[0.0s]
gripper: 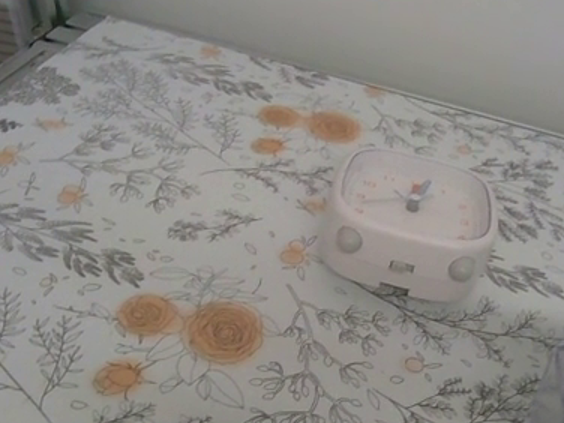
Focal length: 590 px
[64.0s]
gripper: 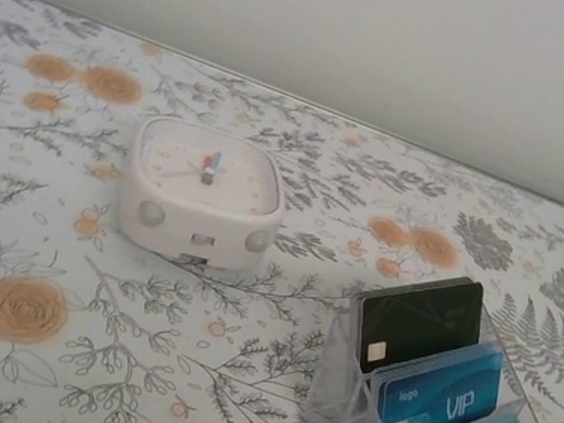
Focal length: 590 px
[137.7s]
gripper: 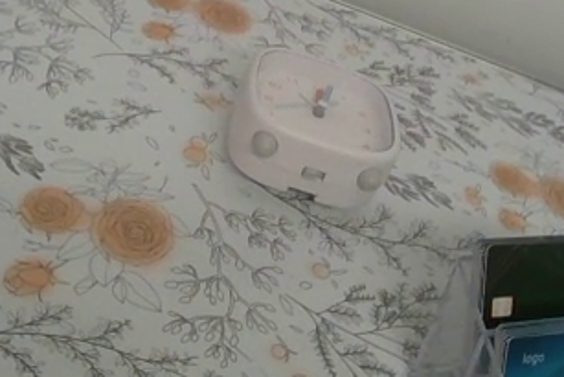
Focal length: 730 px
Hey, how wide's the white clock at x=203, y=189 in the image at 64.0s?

Around 88 millimeters across.

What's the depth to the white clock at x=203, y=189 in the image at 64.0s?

Estimated at 339 millimeters.

